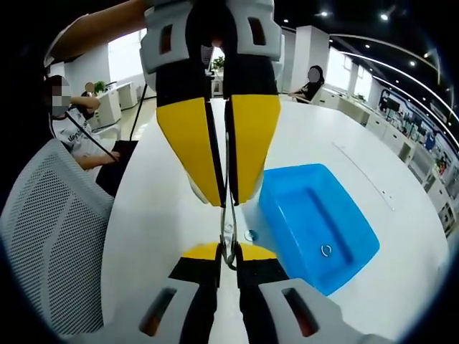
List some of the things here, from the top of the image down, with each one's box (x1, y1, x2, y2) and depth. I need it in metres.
green potted plant: [212, 57, 224, 71], 2.428 m
white cabinet: [115, 82, 138, 110], 2.732 m
white cabinet: [314, 88, 341, 110], 2.483 m
blue plastic tray: [260, 164, 379, 295], 0.173 m

